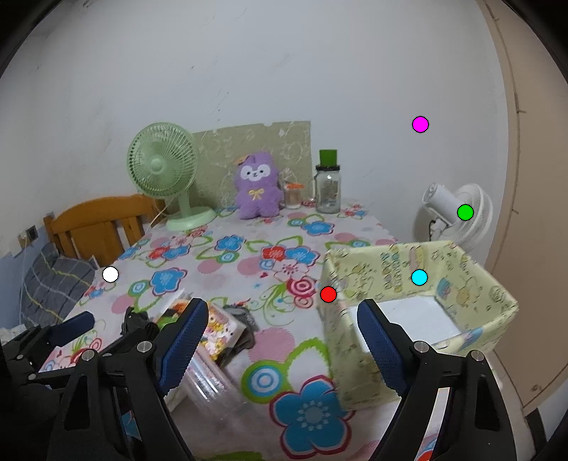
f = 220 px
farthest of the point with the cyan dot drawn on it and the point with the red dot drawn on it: point with the cyan dot drawn on it
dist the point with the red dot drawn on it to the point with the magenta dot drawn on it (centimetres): 78.4
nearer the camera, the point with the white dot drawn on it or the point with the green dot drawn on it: point with the white dot drawn on it
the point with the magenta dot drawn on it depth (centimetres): 60.4
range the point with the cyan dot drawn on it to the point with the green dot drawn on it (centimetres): 54.0
